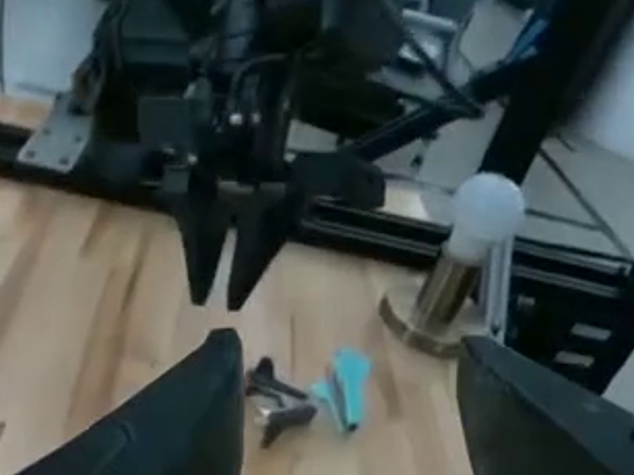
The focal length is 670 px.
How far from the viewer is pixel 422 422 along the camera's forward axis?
0.508 metres

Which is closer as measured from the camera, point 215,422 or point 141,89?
point 215,422

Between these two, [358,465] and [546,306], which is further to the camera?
[546,306]

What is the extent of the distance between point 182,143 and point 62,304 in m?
0.175

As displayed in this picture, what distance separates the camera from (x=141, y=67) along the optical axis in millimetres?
561

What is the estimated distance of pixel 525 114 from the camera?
65.8cm

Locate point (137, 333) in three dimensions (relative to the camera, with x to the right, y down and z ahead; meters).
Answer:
(-0.134, 0.072, 0.492)

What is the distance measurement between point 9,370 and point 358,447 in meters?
0.240

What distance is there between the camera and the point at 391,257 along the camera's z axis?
69.7 cm

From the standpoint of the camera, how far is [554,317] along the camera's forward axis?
2.454ft

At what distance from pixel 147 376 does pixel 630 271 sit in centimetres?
58.6

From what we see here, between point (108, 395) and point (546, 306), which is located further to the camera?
point (546, 306)

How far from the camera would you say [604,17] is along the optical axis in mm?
614

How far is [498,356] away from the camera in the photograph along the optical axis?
0.097 m

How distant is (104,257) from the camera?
0.557m

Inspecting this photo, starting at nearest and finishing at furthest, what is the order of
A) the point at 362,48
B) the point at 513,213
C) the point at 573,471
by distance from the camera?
the point at 573,471 < the point at 362,48 < the point at 513,213

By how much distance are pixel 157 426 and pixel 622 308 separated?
771 millimetres

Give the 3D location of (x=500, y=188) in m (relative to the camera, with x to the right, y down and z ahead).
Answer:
(0.148, -0.039, 0.546)

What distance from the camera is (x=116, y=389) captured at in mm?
442

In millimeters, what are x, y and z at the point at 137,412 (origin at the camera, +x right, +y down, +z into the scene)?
(-21, 20, 75)

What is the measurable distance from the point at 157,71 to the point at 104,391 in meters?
0.275

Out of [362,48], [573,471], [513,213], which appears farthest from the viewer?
[513,213]

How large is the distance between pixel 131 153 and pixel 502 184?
337mm
